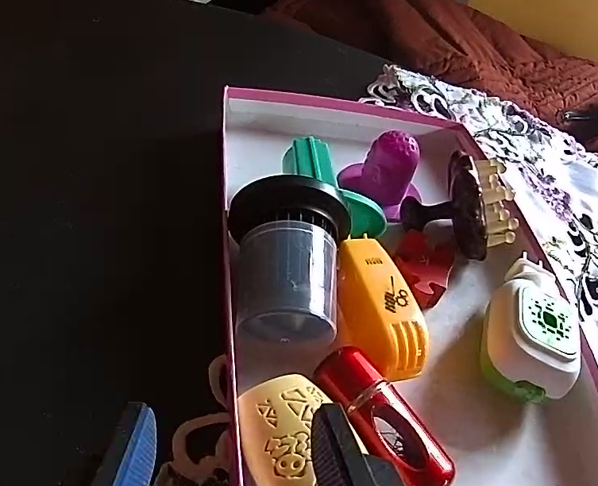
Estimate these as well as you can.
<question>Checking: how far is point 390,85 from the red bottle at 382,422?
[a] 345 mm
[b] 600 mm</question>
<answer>a</answer>
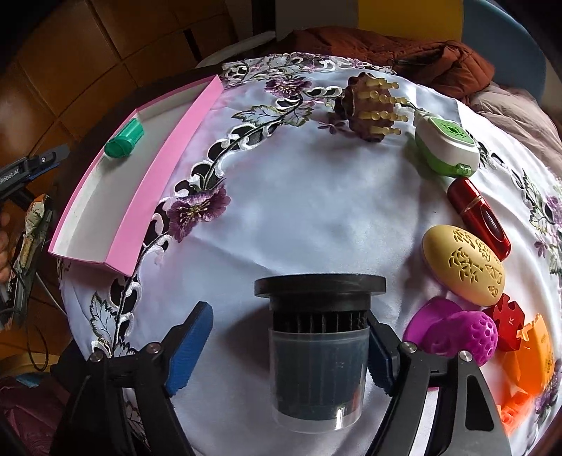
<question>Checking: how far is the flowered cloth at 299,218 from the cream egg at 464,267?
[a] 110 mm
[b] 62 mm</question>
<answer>a</answer>
